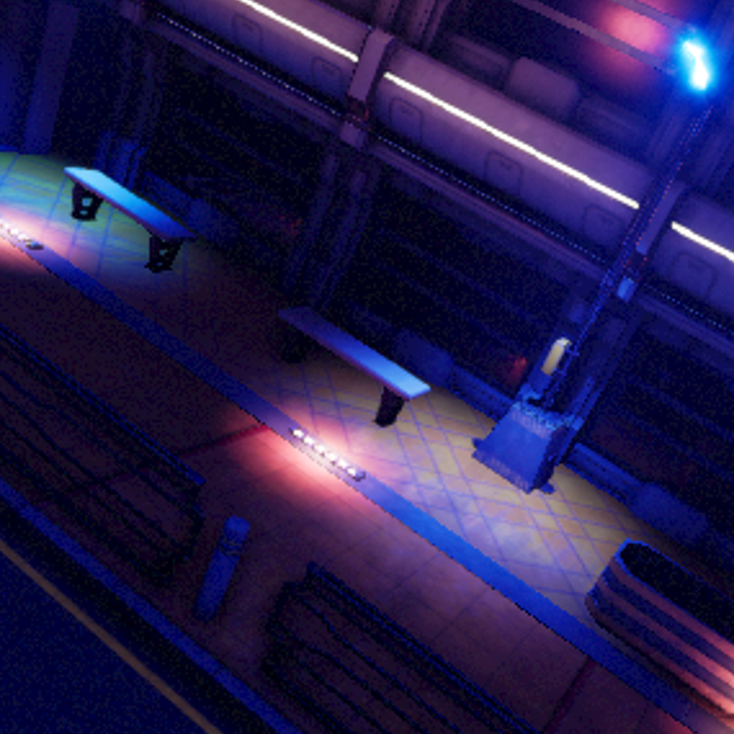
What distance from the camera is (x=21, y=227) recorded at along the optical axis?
1354 cm

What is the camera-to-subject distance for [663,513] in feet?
40.9

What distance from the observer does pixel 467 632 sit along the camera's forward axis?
28.2 ft

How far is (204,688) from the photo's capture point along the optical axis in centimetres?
696

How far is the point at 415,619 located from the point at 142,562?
2829 millimetres

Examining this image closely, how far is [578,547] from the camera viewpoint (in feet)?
36.5

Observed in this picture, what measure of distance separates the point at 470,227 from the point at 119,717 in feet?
31.6

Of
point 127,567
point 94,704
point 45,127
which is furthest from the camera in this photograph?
point 45,127

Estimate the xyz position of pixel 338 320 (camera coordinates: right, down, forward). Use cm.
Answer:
(-45, -77, 1524)

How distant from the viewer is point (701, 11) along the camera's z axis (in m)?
11.6

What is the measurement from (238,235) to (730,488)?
9.92 metres

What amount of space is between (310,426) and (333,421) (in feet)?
1.62

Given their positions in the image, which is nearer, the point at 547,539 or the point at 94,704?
the point at 94,704

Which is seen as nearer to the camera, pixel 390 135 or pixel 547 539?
pixel 547 539

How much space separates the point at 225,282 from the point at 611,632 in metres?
8.84

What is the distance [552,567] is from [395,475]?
2.41m

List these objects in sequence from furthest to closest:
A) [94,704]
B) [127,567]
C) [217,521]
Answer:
[217,521]
[127,567]
[94,704]

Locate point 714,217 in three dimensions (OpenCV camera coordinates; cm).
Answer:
(465, -194, 1078)

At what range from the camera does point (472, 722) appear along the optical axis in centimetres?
743

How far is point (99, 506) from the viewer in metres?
8.31

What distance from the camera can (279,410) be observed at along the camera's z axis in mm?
11364

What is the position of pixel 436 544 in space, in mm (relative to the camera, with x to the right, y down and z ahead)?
(879, 2199, 9838)

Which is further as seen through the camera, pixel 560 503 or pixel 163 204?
pixel 163 204
